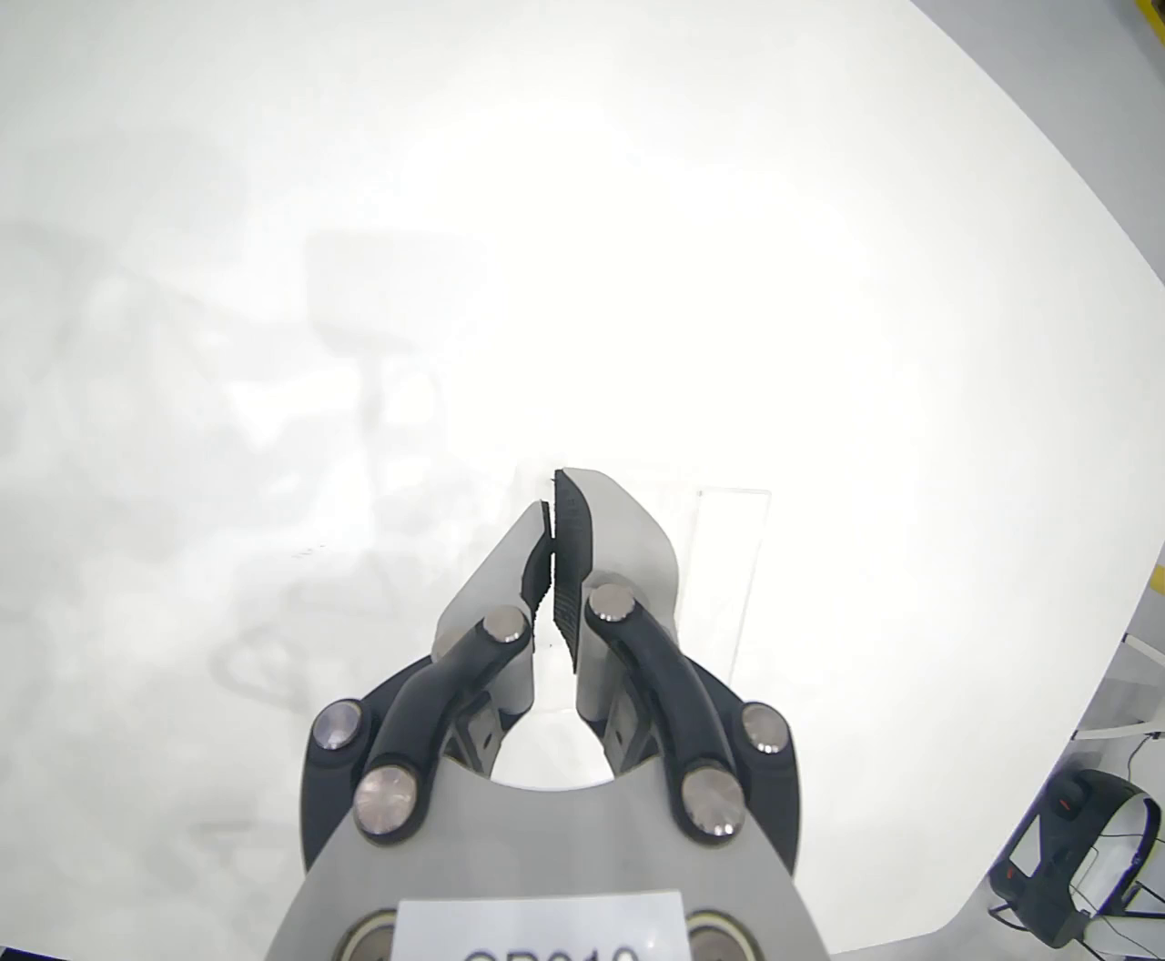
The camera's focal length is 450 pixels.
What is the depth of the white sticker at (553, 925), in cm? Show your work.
Actual size ≈ 3.3 cm
Edge pixels: (396, 925), (685, 925)
Apparent size = 685 − 396 = 289 px
Distance = focal length × actual size / apparent size = 450 × 3.3 / 289 = 5.1 cm
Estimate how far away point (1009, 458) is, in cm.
26.3
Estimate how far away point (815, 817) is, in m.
0.277
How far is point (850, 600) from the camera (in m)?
0.250
